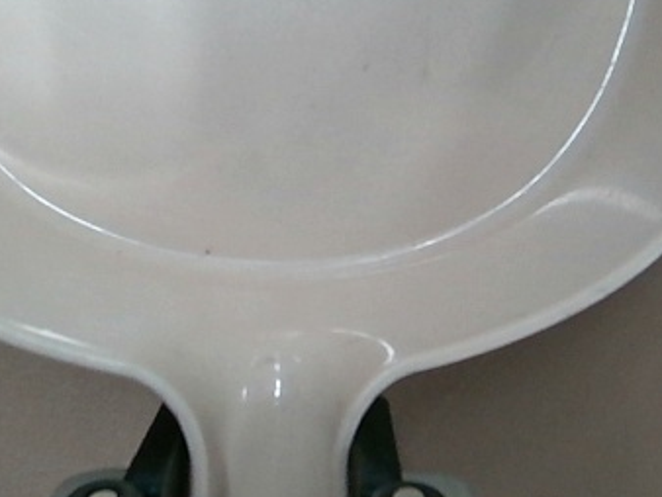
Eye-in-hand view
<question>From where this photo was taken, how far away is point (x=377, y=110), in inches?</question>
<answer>Looks like 7.9 in.</answer>
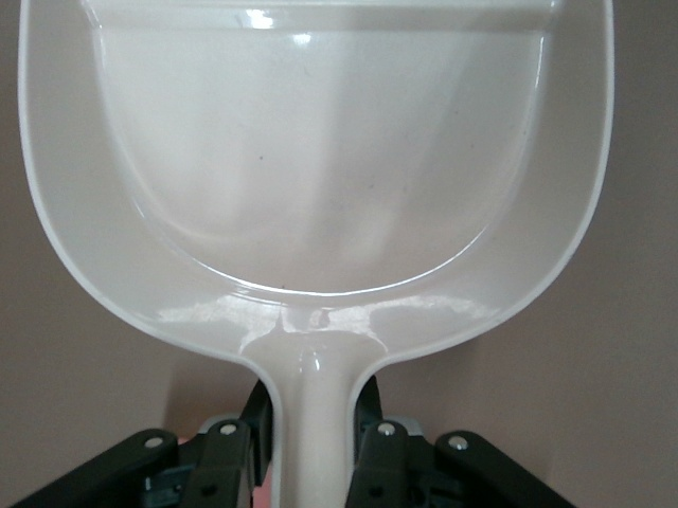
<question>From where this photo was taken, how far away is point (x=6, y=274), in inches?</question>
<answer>Looks like 13.9 in.</answer>
